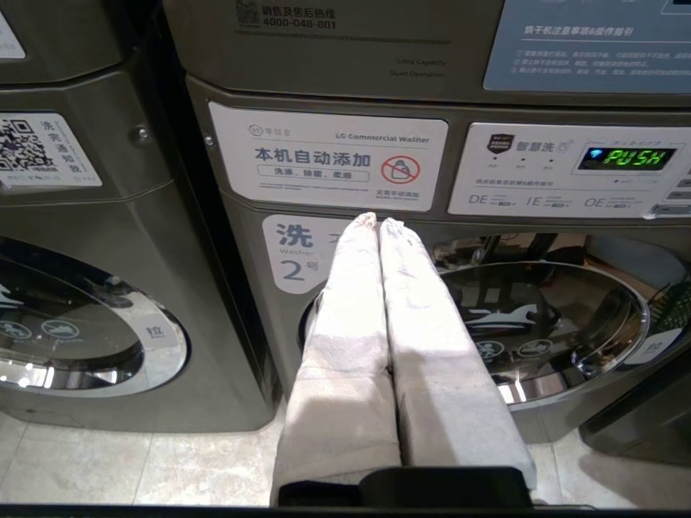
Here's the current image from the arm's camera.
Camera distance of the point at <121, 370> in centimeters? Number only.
82.6
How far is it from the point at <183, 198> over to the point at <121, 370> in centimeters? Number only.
46.8
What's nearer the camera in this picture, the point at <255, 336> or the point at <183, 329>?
point at <183, 329>
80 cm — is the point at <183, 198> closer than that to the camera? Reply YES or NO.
YES
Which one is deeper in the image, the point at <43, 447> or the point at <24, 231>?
point at <43, 447>
